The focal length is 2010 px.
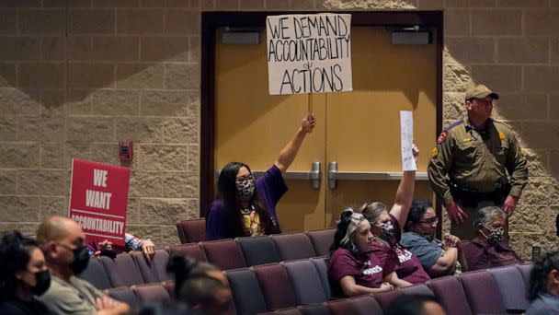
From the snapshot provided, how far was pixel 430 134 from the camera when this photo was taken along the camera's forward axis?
58.7 feet

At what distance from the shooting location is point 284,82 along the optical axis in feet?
51.8

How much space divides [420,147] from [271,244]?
4259 mm

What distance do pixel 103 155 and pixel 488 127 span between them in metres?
3.63

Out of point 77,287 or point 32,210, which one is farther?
point 32,210

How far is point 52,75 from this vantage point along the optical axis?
1794 centimetres

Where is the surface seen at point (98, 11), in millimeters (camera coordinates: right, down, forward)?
(-1611, -1300, 17912)

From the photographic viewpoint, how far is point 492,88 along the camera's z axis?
1748 centimetres

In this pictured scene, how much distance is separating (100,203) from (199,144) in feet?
18.6

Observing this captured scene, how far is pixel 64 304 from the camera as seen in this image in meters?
8.62

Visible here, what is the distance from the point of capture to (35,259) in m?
8.30

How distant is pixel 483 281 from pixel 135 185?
593cm

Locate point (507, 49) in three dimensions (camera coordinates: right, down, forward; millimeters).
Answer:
(1985, -942, 17518)

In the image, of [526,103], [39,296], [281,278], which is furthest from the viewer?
[526,103]

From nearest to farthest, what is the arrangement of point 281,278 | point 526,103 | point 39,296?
point 39,296 → point 281,278 → point 526,103

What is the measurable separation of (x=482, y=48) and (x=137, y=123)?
311 centimetres

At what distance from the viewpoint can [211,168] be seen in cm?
1805

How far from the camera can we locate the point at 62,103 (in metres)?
17.9

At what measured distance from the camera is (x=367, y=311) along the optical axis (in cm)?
1027

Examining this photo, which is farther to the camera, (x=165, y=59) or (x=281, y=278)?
(x=165, y=59)

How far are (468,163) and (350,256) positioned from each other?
3.71 m

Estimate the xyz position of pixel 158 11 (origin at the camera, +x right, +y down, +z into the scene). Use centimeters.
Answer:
(-107, -130, 1785)
